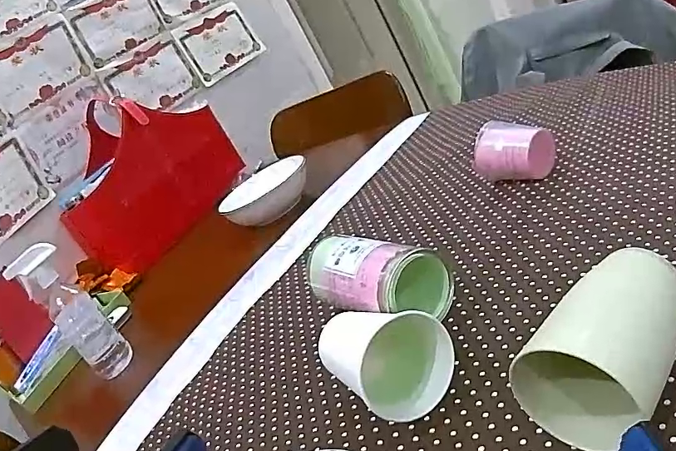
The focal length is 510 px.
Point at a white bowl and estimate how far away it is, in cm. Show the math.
Pixel: (275, 198)
Edge pixels: (232, 221), (305, 168)
Size in pixels = √((305 − 232)² + (221 − 168)²) = 90 px
Real size ≈ 14.8 cm
Depth = focal length × real size ÷ size in pixels = 510 × 14.8 ÷ 90 = 83.9 cm
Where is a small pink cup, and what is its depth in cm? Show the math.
Pixel: (510, 153)
Edge pixels: (515, 124), (515, 179)
Size in pixels = 179 − 124 = 55 px
Real size ≈ 5.9 cm
Depth = focal length × real size ÷ size in pixels = 510 × 5.9 ÷ 55 = 54.7 cm
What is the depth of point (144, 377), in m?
0.581
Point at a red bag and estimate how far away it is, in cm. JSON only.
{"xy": [178, 164], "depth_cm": 102.6}
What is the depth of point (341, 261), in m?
0.432
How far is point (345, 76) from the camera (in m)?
2.511
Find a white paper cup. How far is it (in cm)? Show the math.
Pixel: (395, 359)
Edge pixels: (387, 314), (387, 419)
Size in pixels = 419 − 314 = 105 px
Real size ≈ 7.0 cm
Depth = focal length × real size ÷ size in pixels = 510 × 7.0 ÷ 105 = 34.0 cm
